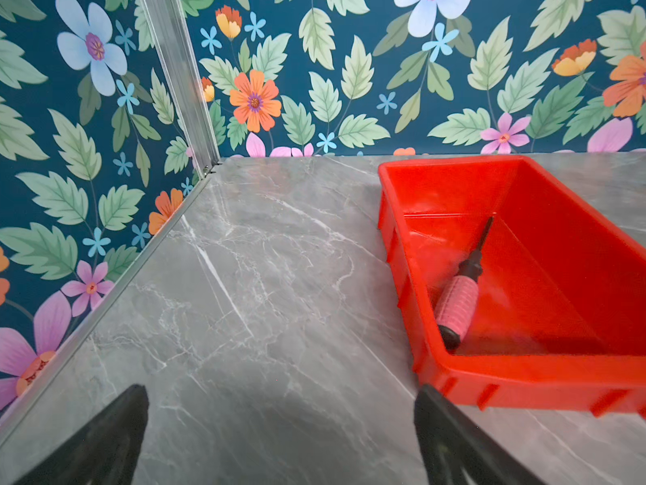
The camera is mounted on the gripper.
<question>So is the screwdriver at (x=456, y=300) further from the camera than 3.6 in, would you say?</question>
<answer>Yes.</answer>
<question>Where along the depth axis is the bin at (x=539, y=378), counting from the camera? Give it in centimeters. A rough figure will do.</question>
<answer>Around 14 cm.</answer>
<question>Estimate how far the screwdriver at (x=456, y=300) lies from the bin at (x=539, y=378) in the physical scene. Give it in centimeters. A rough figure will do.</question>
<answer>Around 7 cm.</answer>
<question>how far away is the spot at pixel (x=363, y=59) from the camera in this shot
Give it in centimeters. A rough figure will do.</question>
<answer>Around 41 cm.</answer>
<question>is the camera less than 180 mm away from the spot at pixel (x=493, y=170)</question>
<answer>No.</answer>
